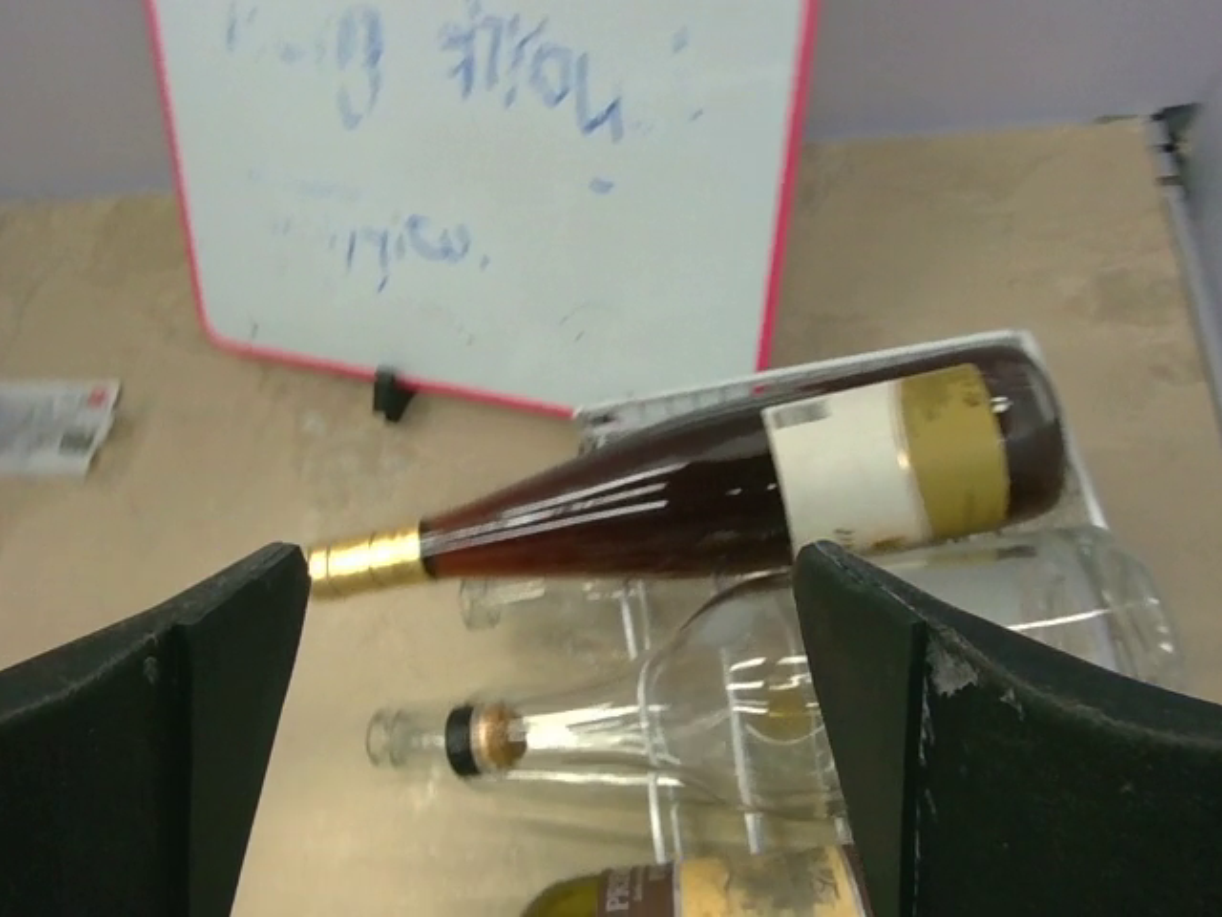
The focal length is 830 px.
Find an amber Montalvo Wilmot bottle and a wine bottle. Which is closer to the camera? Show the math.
Amber Montalvo Wilmot bottle: pixel (898, 457), depth ≈ 30.8 cm
Wine bottle: pixel (802, 883), depth ≈ 26.9 cm
Comparison: 26.9 < 30.8
Closer: wine bottle
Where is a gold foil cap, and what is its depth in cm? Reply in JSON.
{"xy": [377, 562], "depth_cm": 37.4}
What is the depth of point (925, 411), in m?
0.309
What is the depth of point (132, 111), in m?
0.670
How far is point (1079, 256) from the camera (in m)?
0.531
